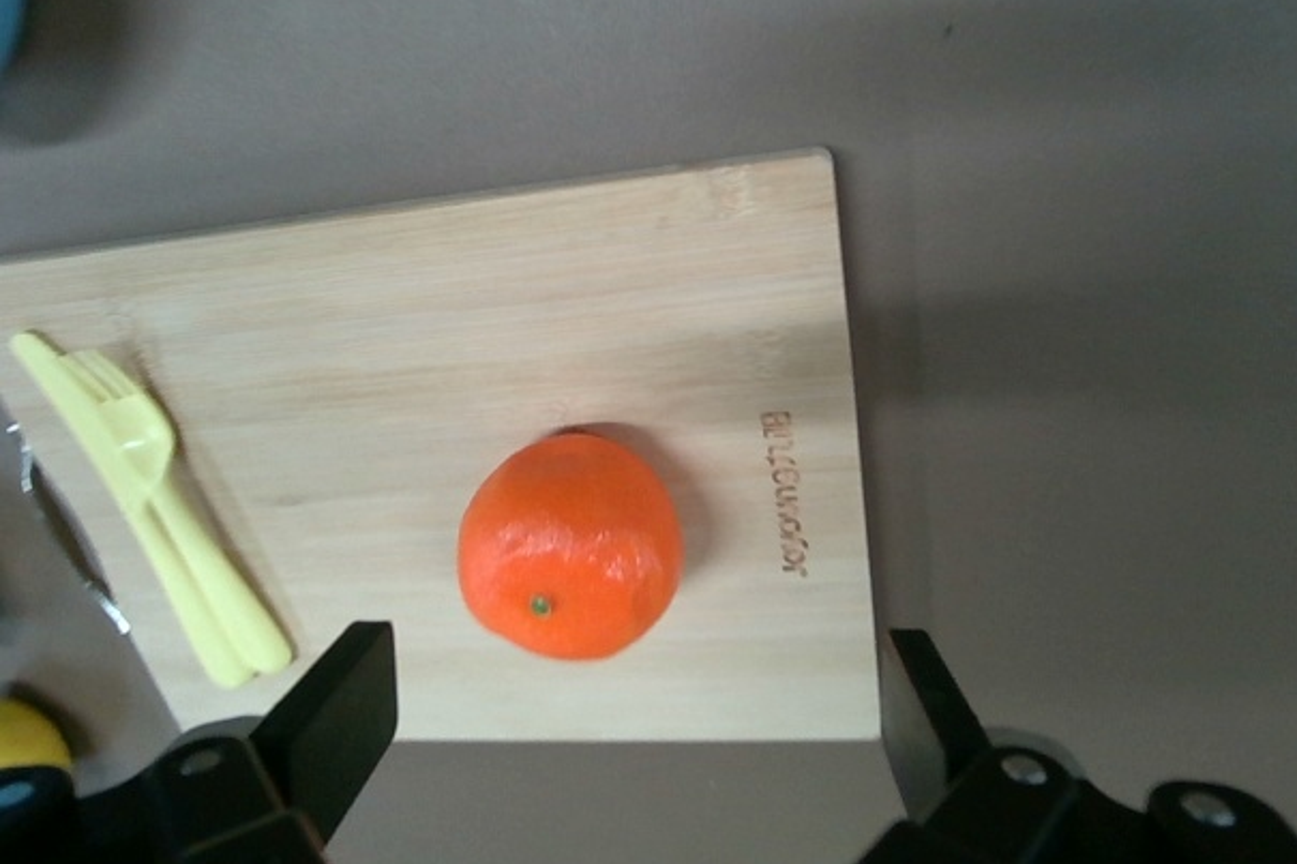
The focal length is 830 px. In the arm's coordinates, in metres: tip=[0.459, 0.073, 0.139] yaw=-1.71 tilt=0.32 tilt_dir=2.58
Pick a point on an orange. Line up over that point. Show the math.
Orange: pixel (569, 539)
Spot straight below the gripper: (714, 394)
Offset right in the image ≈ -0.040 m
Offset up in the image ≈ -0.027 m
Image right, in the arm's axes = (cos(yaw), sin(yaw)) = (cos(-1.71), sin(-1.71)) = (-0.139, -0.990)
Image up, in the arm's axes = (-sin(yaw), cos(yaw)) = (0.990, -0.139)
Move = offset right × image right + offset up × image up = -0.040 × (-0.139, -0.990) + (-0.027) × (0.990, -0.139) = (-0.021, 0.043) m
New position = tip + move = (0.459, 0.073) + (-0.021, 0.043) = (0.438, 0.116) m
Distance to move = √((-0.021)² + 0.043²) = 0.048 m
Already lined up (within 0.02 m)? 0.048 ≥ 0.02, so no
